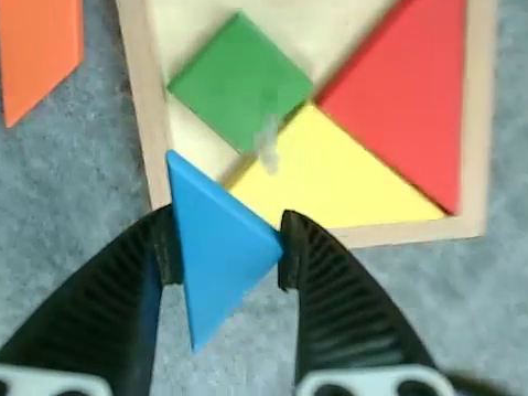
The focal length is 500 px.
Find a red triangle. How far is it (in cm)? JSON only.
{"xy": [412, 93], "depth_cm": 16.7}
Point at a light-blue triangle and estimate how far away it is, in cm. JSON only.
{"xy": [208, 280], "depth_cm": 11.8}
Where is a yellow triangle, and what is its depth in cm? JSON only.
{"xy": [330, 175], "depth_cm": 17.6}
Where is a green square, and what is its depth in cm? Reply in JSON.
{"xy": [239, 82], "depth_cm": 16.5}
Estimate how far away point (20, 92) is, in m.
0.164
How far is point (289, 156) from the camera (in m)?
0.173
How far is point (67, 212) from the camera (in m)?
0.189
